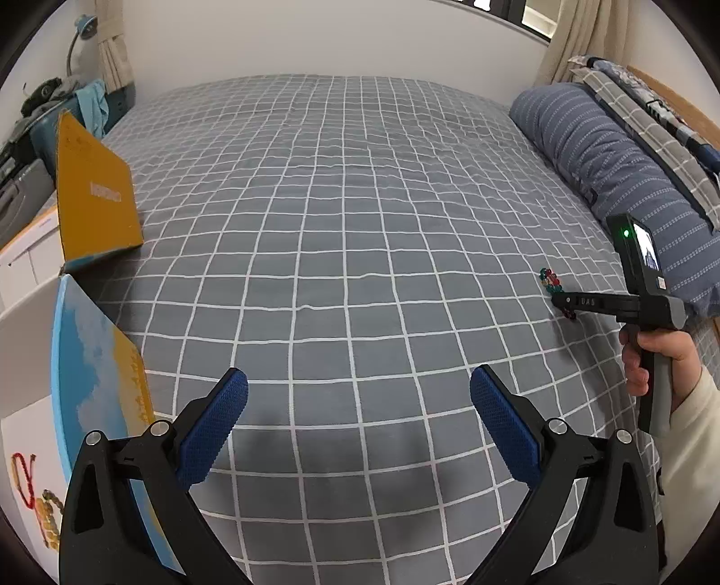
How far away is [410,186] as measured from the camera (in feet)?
1.34

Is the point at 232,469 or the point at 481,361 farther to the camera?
the point at 481,361

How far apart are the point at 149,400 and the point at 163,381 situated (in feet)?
0.07

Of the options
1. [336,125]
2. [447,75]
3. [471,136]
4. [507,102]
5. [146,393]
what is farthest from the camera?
[507,102]

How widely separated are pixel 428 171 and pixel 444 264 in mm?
247

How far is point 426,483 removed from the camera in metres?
0.16

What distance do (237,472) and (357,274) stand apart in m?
0.21

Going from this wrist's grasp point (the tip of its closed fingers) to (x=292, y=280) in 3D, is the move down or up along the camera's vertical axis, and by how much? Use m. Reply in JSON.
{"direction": "up", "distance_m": 0.050}

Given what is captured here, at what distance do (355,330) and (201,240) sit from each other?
0.711 ft

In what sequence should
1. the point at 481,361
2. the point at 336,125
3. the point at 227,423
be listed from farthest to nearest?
the point at 336,125
the point at 481,361
the point at 227,423

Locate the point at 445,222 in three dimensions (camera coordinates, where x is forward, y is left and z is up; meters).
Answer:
(0.359, -0.120, 0.101)

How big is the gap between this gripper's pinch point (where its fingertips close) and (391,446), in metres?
0.09

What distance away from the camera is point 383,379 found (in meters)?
0.21

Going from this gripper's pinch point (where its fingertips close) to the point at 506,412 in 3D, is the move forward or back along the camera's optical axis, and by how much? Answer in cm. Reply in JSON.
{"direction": "back", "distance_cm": 5.4}

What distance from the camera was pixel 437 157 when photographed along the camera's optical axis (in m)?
0.50

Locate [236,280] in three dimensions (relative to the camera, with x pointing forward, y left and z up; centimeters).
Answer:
(25.7, 12.1, 1.5)

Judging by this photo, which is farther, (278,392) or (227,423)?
(278,392)

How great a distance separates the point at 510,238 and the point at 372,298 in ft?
0.81

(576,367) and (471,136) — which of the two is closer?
(576,367)

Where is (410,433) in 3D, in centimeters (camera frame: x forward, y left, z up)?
(18.6, -3.9, -10.2)

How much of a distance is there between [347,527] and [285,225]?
1.023 ft

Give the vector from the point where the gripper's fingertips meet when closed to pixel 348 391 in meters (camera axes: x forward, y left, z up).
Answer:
(0.071, 0.007, -0.038)

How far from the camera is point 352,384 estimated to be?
0.21 metres

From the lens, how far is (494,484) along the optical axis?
162 millimetres

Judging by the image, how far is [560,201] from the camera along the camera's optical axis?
47.9 centimetres

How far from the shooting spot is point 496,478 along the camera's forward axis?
16.6 centimetres

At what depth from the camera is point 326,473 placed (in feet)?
0.54
